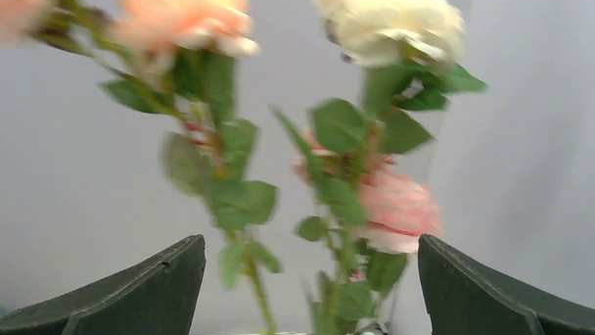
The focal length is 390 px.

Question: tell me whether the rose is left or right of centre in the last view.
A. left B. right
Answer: A

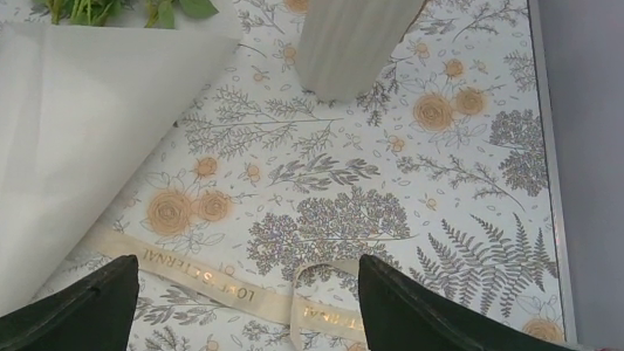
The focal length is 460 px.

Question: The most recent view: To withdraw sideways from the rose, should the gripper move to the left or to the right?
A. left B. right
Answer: A

